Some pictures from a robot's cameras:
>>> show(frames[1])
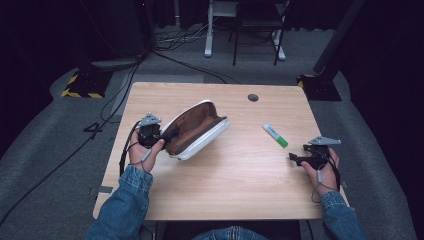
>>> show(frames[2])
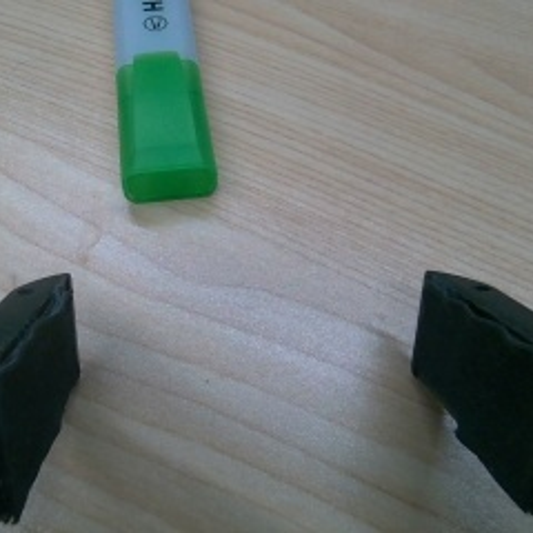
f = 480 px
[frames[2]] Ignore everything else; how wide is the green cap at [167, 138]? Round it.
About 0.02 m, judging by the image.
